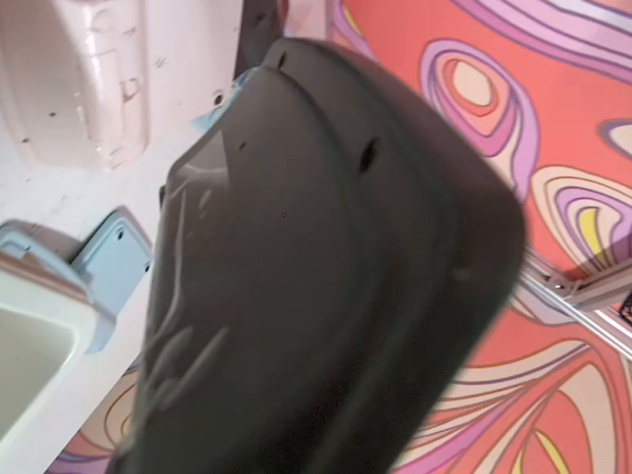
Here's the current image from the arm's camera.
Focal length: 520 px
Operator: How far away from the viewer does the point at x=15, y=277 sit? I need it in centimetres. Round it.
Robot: 15 cm.
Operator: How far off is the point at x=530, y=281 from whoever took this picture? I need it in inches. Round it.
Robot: 32 in.
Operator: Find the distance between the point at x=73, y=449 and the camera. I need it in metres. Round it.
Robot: 0.76 m.
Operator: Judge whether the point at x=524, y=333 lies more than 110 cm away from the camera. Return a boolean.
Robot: False
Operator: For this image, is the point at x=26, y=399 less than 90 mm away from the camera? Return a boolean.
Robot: False
